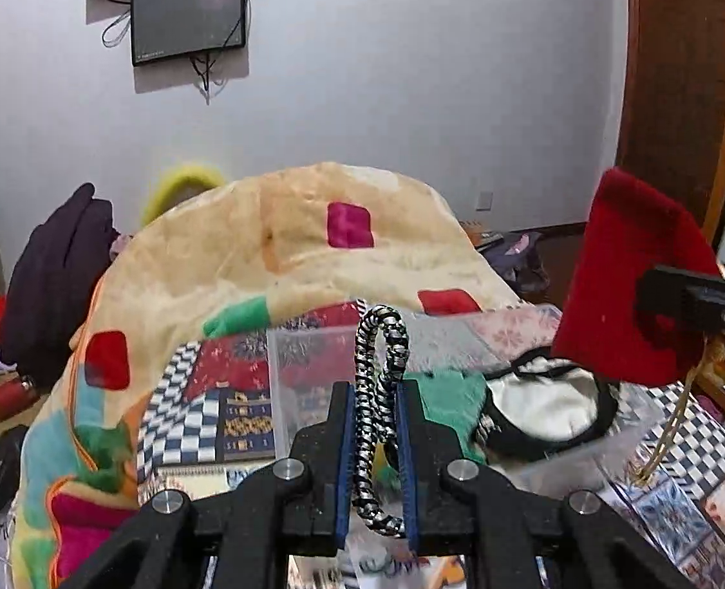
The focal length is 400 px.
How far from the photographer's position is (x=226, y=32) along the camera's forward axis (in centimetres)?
103.8

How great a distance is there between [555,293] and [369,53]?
124.2 cm

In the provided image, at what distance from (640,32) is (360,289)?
215.7 centimetres

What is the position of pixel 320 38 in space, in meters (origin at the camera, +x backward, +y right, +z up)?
(-1.211, -0.161, 0.921)

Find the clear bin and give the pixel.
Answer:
(313, 387)

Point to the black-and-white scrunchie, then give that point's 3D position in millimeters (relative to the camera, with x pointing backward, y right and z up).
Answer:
[380, 387], at (-119, 6, -28)

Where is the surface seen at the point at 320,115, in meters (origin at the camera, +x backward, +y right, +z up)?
(-1.368, -0.159, 0.667)

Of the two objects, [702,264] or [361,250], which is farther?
[361,250]

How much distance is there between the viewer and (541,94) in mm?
1583

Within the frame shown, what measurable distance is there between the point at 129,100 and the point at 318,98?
2.300 feet

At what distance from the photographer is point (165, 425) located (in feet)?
0.988

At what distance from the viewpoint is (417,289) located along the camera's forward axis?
614 mm

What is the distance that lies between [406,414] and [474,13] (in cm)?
175.4

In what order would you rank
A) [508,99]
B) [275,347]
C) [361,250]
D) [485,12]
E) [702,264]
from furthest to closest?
[508,99] → [485,12] → [361,250] → [275,347] → [702,264]

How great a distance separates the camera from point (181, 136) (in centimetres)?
123.8

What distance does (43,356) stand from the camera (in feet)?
1.793

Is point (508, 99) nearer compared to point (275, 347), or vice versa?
point (275, 347)

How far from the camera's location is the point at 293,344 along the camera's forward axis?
292mm

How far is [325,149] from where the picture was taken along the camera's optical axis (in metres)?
1.441
